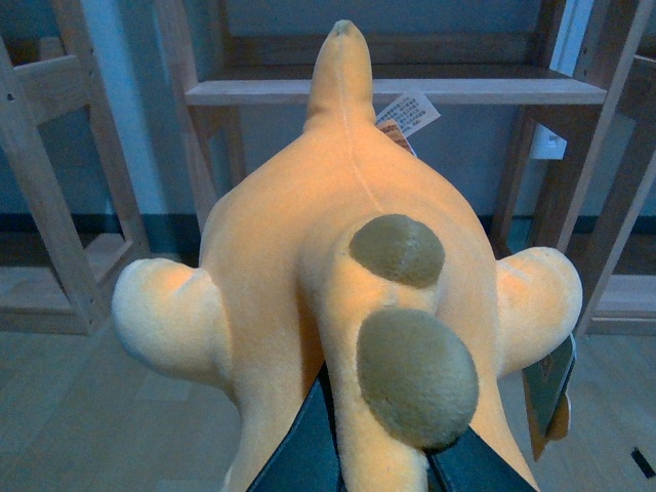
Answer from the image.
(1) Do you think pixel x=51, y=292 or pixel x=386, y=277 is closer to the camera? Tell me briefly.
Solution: Looks like pixel x=386, y=277.
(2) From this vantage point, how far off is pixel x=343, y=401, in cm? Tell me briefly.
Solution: Its depth is about 7 cm.
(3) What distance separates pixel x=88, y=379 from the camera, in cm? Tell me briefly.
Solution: Somewhere near 76 cm.
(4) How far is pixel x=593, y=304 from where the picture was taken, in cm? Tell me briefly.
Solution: Around 82 cm.
